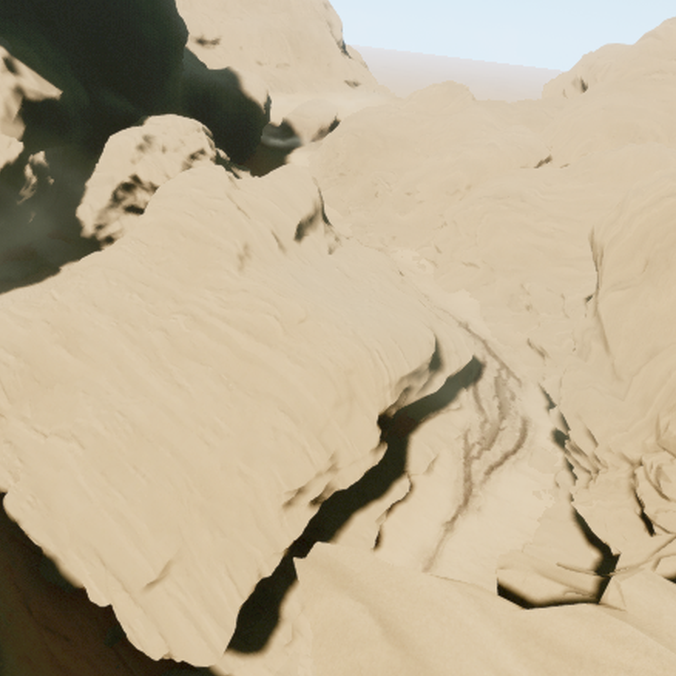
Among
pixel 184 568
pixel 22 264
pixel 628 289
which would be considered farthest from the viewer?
pixel 22 264

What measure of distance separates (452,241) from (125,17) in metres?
44.9

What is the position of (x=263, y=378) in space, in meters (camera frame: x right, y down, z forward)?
(-3.90, 2.09, 25.16)

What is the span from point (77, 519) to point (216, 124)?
63.7 m

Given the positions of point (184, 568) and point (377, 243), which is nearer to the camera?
point (184, 568)

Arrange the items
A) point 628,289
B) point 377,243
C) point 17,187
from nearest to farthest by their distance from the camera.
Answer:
point 628,289 < point 17,187 < point 377,243

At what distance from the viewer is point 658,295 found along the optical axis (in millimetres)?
22977

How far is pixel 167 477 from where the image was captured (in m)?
22.7

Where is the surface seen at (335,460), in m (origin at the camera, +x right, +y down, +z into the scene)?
(-0.19, 6.25, 25.25)

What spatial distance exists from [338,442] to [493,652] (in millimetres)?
20158

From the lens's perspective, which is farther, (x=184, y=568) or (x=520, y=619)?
(x=184, y=568)

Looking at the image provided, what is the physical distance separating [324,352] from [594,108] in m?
42.8

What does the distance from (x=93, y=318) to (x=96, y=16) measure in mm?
46360

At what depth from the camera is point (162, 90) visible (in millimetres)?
61018

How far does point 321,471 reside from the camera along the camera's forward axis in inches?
971

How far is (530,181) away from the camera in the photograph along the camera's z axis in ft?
156

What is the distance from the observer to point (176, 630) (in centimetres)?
2155

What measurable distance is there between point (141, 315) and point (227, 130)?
5307 cm

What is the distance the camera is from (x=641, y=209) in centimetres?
2489

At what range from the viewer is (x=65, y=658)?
23025 millimetres

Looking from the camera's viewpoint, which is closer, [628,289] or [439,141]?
[628,289]

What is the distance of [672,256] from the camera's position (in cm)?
2238

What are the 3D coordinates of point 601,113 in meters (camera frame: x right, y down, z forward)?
(25.71, -22.11, 49.84)
